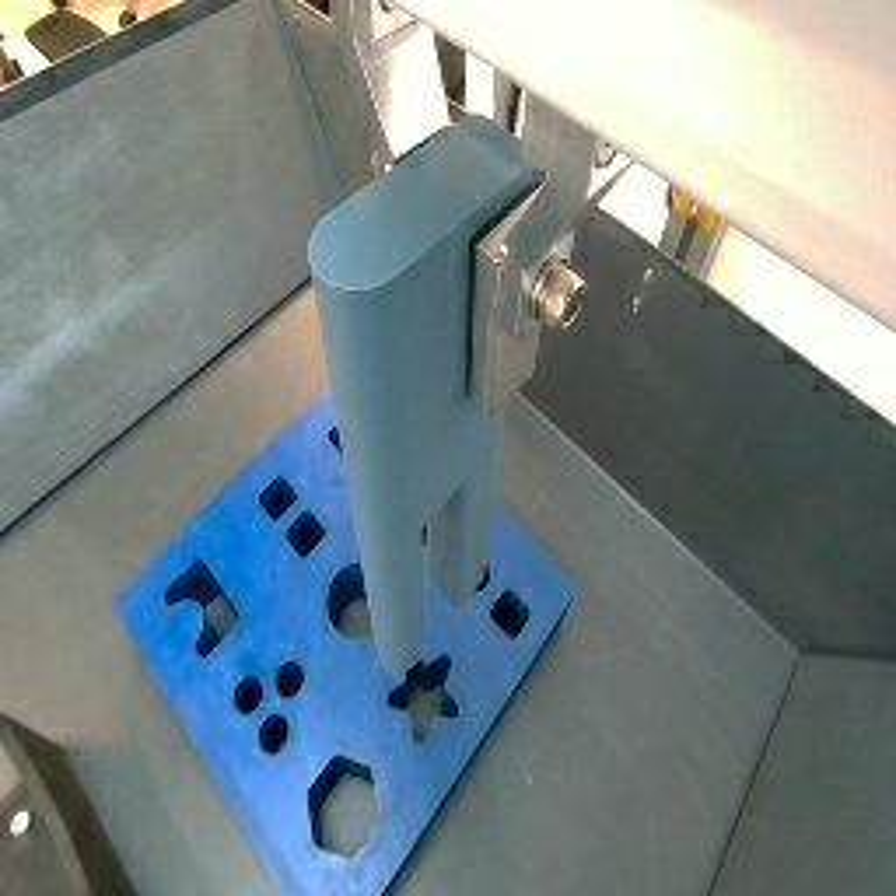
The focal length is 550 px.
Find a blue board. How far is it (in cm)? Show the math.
Position in the image: (250, 624)
Edges: (164, 550), (473, 755)
Span in the image = sqrt((473 - 164)^2 + (755 - 550)^2) = 371 px
Physical span: about 23.9 cm
Distance from the camera = focal length * physical span / span in the image = 550 * 23.9 / 371 = 35.4 cm
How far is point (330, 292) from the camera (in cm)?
10.8
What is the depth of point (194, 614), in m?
0.368
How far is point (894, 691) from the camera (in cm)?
35.8
